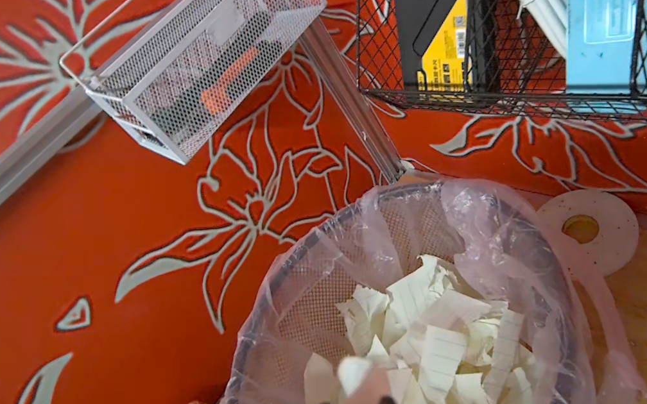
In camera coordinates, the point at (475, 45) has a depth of 31.9 centimetres.
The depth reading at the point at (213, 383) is 70.3 centimetres.
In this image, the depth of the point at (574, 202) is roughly 54.1 centimetres.
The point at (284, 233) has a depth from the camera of 73.3 centimetres.
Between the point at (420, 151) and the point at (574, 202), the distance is 27.4 centimetres.
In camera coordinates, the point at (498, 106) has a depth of 33.3 centimetres.
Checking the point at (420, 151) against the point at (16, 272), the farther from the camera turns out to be the point at (420, 151).
